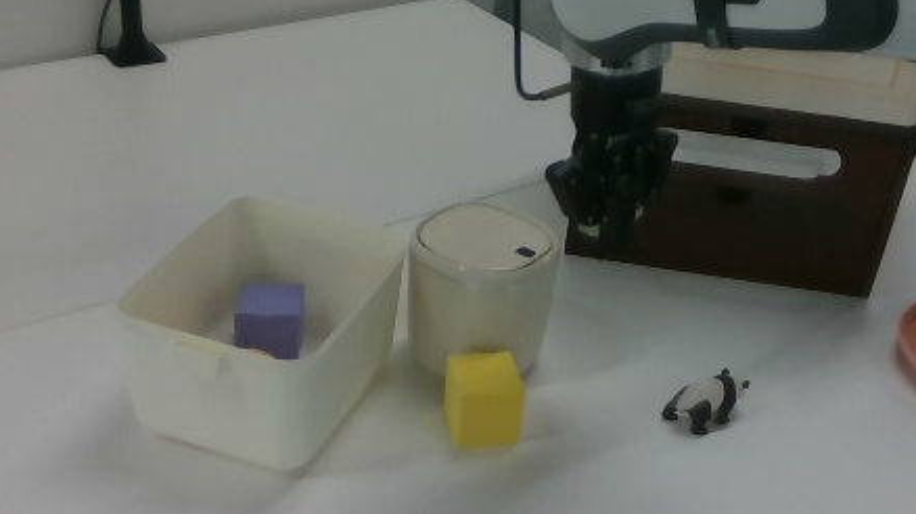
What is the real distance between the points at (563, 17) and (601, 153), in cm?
20.0
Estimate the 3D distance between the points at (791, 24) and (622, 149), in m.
0.317
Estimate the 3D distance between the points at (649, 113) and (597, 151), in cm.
5.2
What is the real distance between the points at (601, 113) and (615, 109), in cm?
1.2
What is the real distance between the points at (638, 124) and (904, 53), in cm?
30.6
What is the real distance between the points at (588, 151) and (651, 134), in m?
0.071
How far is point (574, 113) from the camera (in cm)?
103.3
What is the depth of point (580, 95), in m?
1.018
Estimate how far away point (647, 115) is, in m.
1.017
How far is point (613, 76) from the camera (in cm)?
101.7
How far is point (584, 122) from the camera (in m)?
1.025
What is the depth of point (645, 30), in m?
0.822
